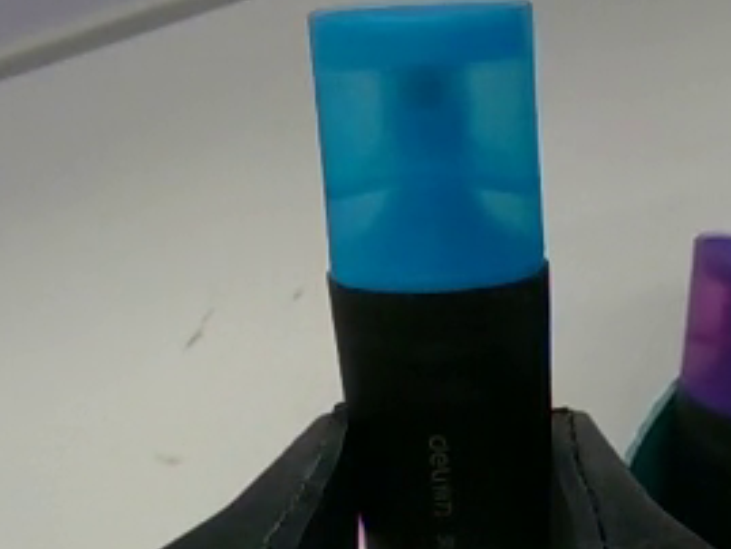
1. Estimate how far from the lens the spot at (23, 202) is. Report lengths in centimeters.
52.3 centimetres
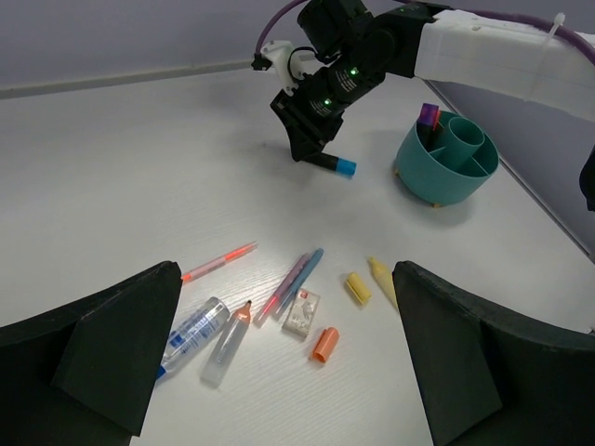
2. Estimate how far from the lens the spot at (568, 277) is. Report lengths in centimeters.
61.0 centimetres
